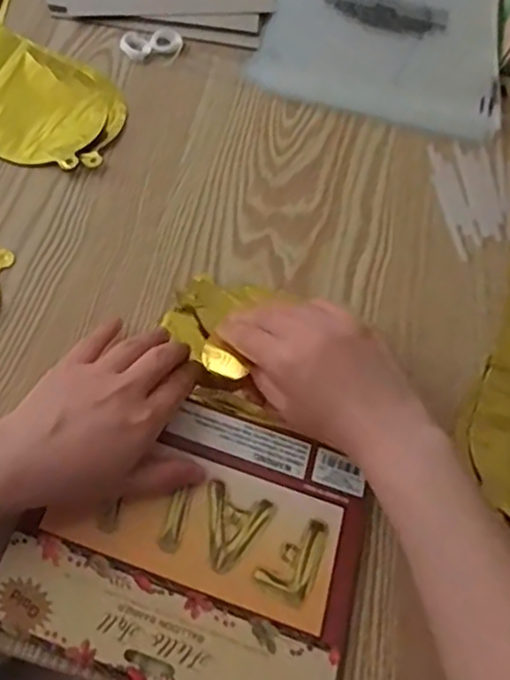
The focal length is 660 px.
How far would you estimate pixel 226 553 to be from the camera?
394mm

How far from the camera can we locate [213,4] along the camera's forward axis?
0.58 m

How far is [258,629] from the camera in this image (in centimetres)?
38.1

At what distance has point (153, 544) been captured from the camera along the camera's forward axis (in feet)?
1.27

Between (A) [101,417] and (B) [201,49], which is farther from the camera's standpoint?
(B) [201,49]

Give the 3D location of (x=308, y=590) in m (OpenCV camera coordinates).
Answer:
(0.027, 0.140, 0.395)

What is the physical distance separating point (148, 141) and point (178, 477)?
0.27m

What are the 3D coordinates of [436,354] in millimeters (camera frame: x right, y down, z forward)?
(121, 8, 485)

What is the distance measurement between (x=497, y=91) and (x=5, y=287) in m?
0.46

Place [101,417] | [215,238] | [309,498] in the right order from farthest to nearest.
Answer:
[215,238] → [309,498] → [101,417]

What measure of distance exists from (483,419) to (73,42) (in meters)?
0.45

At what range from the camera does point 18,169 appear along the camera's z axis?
1.571 ft

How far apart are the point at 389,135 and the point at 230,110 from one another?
0.443 ft

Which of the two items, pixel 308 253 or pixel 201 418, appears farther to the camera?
pixel 308 253

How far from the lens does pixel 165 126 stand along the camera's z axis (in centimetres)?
52.1

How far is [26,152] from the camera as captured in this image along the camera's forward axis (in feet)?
1.59

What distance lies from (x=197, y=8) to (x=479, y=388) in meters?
0.40

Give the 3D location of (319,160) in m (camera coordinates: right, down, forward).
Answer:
(0.049, -0.147, 0.540)

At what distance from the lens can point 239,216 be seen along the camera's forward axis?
50.2 centimetres

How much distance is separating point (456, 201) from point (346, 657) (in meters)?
0.34

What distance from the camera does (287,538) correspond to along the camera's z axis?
405 millimetres

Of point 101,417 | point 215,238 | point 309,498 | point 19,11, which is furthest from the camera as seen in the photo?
point 19,11
